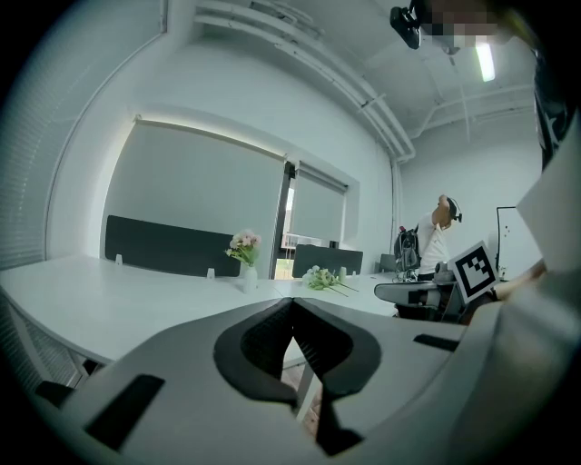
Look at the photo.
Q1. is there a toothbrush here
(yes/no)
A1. No.

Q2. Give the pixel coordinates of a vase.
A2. (249, 278)

